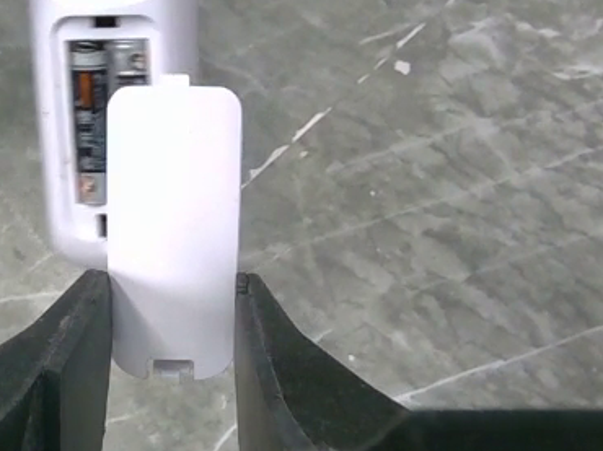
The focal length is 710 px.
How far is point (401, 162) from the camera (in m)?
0.325
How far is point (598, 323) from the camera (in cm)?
30.2
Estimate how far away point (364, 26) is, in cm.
33.5
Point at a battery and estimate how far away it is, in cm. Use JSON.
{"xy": [87, 51], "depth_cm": 18.4}
